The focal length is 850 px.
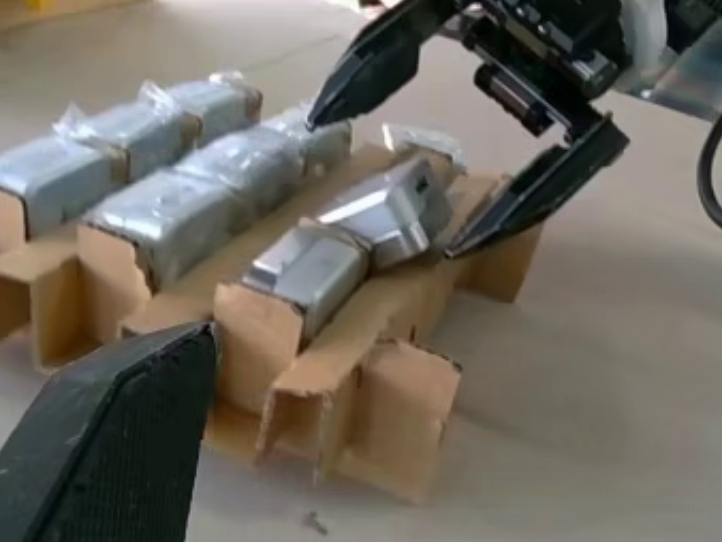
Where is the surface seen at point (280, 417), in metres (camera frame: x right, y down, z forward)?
(-0.022, 0.041, 0.235)

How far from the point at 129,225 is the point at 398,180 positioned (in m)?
0.09

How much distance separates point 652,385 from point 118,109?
229 millimetres

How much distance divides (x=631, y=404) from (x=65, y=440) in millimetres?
270

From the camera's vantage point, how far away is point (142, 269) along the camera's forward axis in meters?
0.25

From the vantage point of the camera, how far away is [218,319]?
0.24 meters

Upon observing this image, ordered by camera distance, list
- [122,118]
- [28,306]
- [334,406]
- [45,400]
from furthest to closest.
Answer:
1. [122,118]
2. [28,306]
3. [334,406]
4. [45,400]

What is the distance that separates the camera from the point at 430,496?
24.8 cm

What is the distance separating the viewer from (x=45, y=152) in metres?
0.28

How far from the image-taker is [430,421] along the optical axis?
22.7 centimetres

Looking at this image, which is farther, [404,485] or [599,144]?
[599,144]

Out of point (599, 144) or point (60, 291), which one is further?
point (599, 144)

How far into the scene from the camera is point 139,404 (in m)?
0.08

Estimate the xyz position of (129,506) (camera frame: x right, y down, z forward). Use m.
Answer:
(-0.021, 0.021, 0.077)

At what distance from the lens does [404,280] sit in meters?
0.27

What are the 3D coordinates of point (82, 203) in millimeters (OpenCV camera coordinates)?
(-89, -22, 277)

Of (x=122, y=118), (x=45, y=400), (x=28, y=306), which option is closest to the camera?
(x=45, y=400)

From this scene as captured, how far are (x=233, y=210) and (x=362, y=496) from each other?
0.10m

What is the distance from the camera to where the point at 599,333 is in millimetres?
348

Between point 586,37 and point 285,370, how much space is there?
152 mm

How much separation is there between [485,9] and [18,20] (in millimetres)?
346

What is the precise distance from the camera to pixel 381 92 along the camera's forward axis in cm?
32.8

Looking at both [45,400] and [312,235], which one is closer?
[45,400]
